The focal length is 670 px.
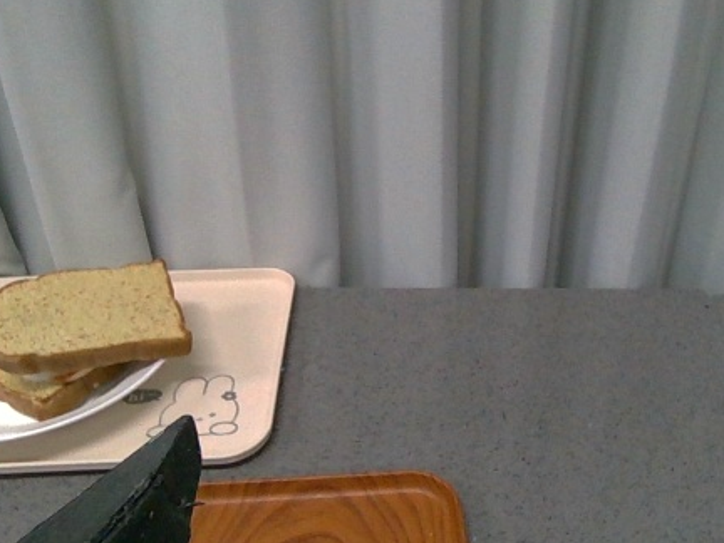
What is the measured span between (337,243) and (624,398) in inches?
12.35

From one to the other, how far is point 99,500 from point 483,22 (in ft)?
1.948

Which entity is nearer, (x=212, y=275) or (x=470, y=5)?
(x=470, y=5)

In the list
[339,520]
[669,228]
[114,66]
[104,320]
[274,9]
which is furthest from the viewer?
[669,228]

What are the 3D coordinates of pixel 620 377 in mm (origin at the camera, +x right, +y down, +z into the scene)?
(220, 90, 551)

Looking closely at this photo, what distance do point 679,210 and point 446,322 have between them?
0.901 feet

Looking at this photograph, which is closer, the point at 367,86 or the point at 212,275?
the point at 367,86

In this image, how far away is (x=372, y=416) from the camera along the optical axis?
0.523 metres

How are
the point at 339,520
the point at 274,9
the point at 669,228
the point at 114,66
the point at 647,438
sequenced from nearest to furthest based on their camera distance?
the point at 339,520, the point at 647,438, the point at 274,9, the point at 114,66, the point at 669,228

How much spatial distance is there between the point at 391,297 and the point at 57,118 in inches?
13.74

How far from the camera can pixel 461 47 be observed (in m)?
0.596

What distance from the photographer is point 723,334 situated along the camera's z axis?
0.604 m

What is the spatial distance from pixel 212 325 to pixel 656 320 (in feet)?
1.400

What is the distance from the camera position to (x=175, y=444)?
0.301 ft

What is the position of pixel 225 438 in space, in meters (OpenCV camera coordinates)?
(-0.102, 0.125, 0.505)

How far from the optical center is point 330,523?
0.432 metres

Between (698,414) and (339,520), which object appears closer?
(339,520)

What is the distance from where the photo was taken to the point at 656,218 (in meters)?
0.658

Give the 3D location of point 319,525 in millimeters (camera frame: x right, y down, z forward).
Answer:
(-27, 164, 431)

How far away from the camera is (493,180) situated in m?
0.664

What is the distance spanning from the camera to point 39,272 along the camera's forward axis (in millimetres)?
716

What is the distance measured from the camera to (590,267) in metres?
0.696

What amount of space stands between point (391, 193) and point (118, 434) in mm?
325
